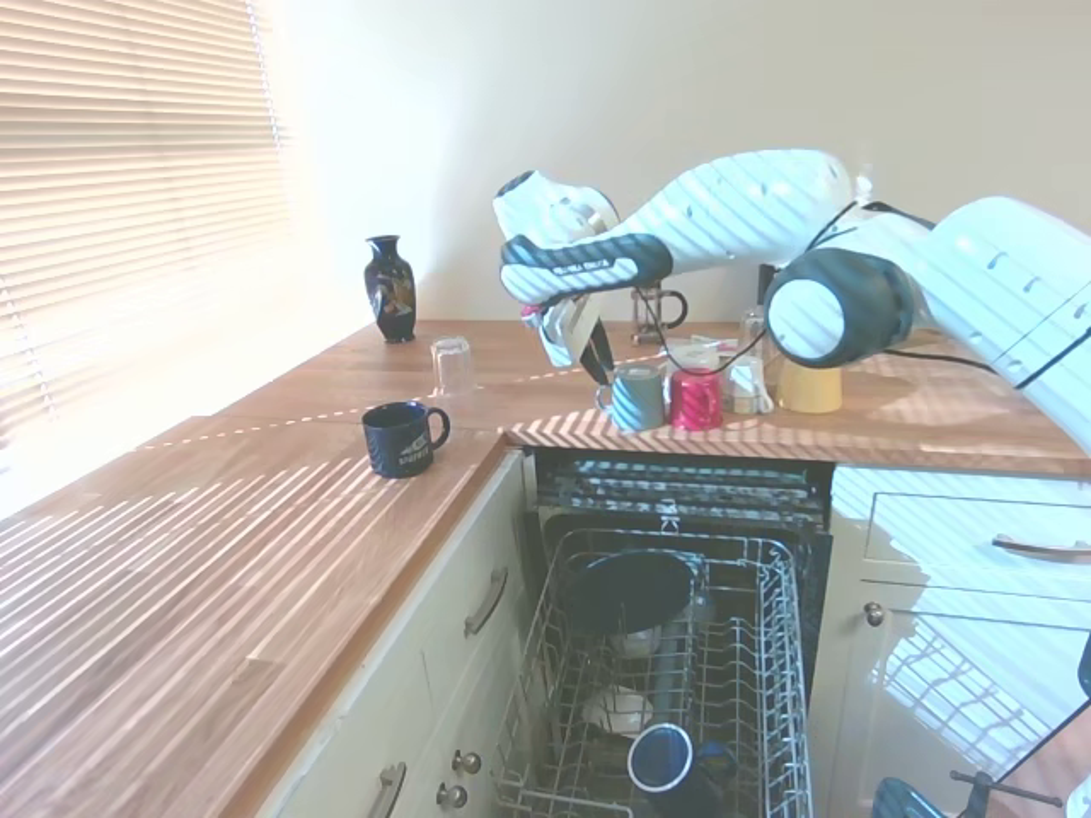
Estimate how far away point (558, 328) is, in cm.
95.8
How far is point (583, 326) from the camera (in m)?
1.02
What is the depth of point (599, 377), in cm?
109.4
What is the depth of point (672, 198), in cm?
69.1
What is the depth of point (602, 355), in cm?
110.4
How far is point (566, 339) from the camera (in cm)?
97.3
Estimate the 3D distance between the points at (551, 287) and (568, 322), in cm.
17.3
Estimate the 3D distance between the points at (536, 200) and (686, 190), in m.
0.27
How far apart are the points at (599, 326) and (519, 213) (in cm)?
24.8
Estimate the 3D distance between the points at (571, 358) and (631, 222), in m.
0.30
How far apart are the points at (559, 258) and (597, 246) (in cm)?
5.8
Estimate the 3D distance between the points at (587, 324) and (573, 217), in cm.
21.6
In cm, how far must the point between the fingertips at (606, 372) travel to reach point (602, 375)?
2.6
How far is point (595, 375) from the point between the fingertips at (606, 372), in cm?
2.7
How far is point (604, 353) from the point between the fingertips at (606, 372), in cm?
3.2
